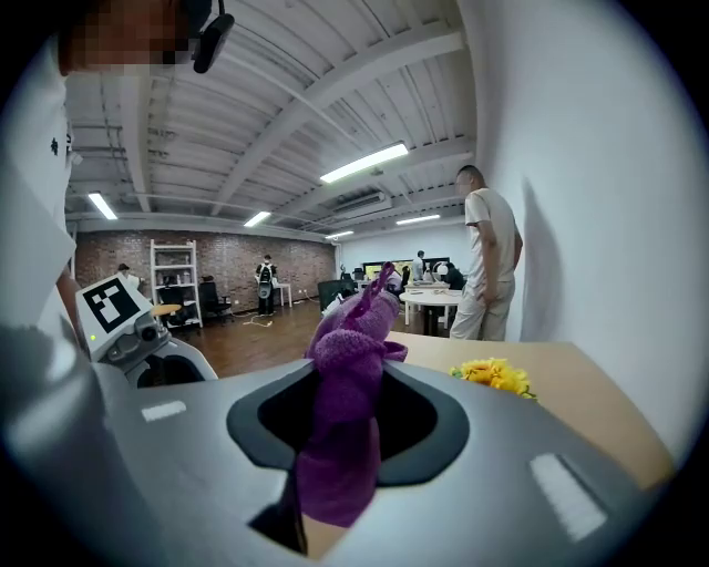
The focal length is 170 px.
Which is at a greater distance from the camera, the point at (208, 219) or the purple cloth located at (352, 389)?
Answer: The point at (208, 219).
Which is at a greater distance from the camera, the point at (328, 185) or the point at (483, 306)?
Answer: The point at (328, 185).
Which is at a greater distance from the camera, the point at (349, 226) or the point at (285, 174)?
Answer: The point at (349, 226).
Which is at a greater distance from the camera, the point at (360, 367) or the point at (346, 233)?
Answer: The point at (346, 233).
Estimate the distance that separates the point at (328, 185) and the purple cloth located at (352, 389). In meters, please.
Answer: Roughly 3.44m.
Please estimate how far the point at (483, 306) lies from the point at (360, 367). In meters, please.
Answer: Roughly 1.12m.
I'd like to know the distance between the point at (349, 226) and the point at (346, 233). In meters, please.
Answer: Roughly 0.28m.
